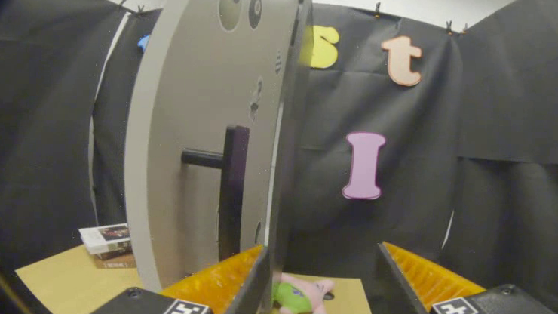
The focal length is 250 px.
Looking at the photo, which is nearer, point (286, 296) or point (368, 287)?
point (286, 296)

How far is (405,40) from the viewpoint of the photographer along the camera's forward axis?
0.843m

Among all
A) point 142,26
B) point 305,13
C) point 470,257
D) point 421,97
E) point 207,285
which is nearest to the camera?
point 207,285

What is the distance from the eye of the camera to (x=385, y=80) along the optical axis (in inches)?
34.28

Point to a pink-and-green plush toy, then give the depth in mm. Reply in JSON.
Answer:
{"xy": [300, 297], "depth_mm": 594}

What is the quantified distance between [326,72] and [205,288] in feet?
3.097

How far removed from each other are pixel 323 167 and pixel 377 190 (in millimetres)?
237

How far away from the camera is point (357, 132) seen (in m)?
0.903

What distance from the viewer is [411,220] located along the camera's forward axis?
2.805 feet

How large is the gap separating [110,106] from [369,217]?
1368 mm

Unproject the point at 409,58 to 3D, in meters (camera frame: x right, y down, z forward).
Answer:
(0.523, -0.476, 0.846)

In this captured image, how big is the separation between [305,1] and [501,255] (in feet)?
2.967

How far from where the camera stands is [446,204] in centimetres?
81.0

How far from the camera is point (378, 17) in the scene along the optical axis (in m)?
0.864

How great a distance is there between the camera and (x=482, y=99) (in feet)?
2.083

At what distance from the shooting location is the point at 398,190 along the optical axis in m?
0.870

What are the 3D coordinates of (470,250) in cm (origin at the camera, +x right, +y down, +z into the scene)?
(63.3, 36.7, 58.9)

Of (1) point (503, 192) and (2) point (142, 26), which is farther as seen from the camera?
(2) point (142, 26)
